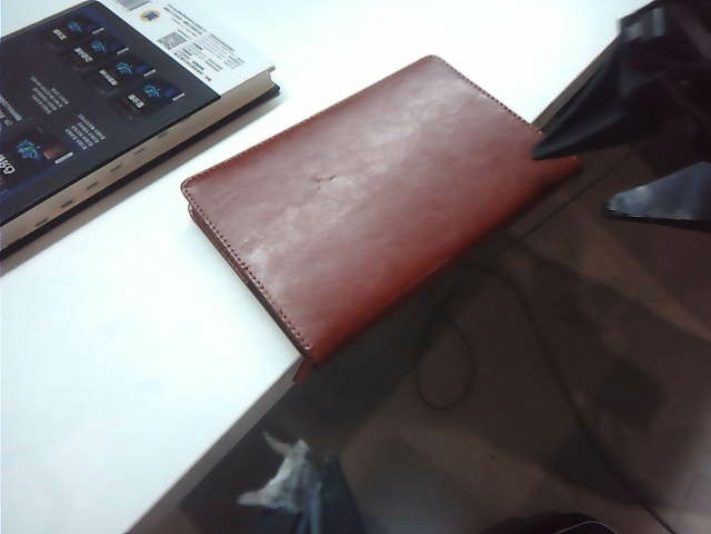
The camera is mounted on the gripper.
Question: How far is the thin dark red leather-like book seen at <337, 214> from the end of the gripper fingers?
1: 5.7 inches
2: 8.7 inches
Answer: 2: 8.7 inches

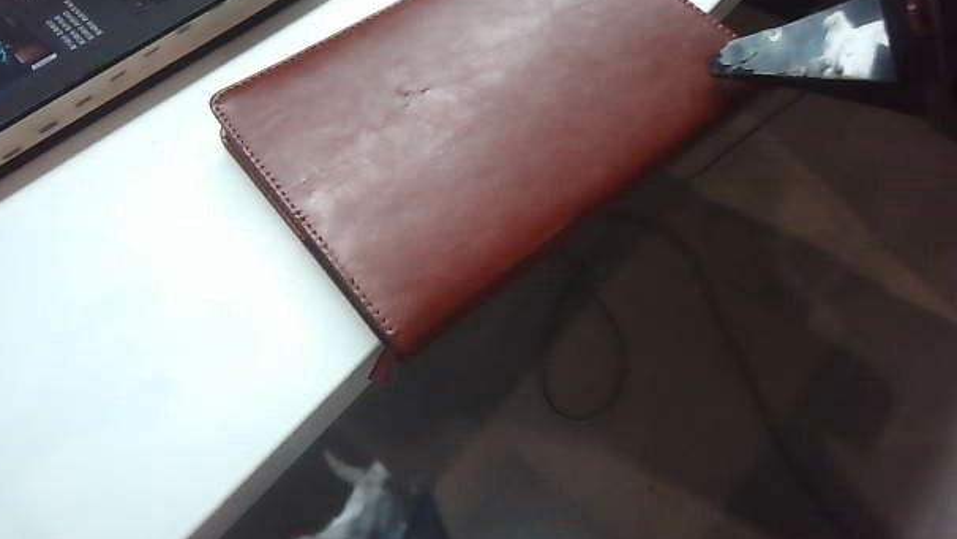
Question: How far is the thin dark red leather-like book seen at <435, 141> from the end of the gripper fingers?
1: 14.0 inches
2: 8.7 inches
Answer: 2: 8.7 inches

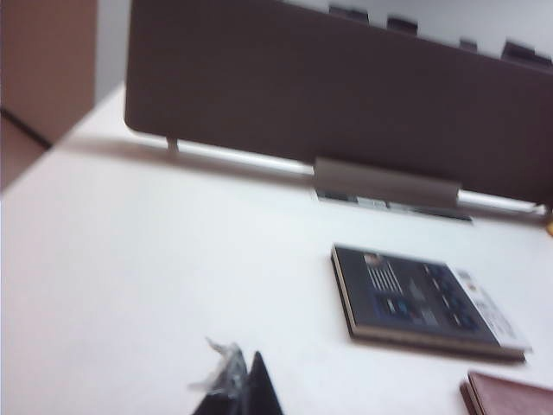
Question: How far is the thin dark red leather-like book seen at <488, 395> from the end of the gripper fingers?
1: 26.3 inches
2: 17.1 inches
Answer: 2: 17.1 inches

